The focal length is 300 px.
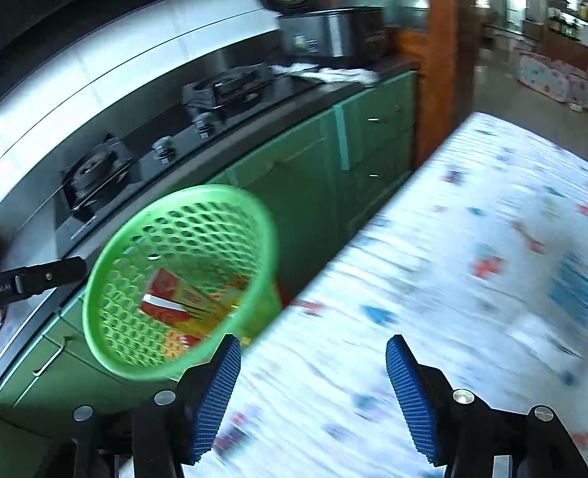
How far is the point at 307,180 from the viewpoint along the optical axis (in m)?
0.736

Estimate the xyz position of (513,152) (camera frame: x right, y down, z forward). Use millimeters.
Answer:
(329, -142, 347)

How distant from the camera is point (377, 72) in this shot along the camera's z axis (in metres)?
0.708

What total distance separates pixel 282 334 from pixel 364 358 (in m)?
0.073

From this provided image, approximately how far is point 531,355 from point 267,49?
3.975 ft

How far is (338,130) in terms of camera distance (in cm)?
72.0

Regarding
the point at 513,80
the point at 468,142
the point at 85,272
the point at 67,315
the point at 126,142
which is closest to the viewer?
the point at 85,272

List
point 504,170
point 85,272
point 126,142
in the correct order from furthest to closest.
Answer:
point 126,142, point 504,170, point 85,272

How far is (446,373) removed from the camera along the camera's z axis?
0.189 m

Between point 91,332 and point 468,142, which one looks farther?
point 468,142

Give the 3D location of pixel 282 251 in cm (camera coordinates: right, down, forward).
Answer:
(-3.2, 3.4, 79.9)

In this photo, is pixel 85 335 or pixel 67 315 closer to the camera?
pixel 85 335

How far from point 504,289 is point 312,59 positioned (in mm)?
808

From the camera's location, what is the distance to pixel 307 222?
2.678 feet

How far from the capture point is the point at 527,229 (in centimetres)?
25.5

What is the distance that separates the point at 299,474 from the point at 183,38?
110.9 centimetres

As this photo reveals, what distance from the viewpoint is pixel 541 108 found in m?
2.014

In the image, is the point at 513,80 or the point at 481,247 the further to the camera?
the point at 513,80

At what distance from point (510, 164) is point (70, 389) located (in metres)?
0.950

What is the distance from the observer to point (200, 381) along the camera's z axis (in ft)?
0.266

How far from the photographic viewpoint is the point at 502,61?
9.905ft

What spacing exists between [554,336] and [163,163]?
26.60 inches

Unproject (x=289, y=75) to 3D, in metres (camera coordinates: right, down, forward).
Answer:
(-0.018, -0.486, 0.787)
